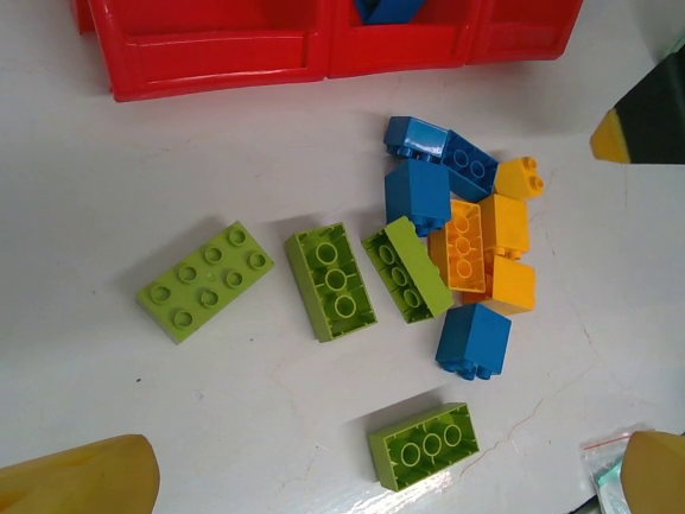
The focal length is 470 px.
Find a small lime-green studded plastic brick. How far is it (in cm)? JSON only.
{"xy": [211, 275], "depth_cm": 23.5}
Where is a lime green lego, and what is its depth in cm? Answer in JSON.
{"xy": [397, 252], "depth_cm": 27.9}
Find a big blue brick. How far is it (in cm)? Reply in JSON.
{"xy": [473, 343], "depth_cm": 29.3}
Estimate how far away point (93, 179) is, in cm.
23.6
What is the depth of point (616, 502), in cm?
36.3
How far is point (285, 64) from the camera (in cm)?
26.2
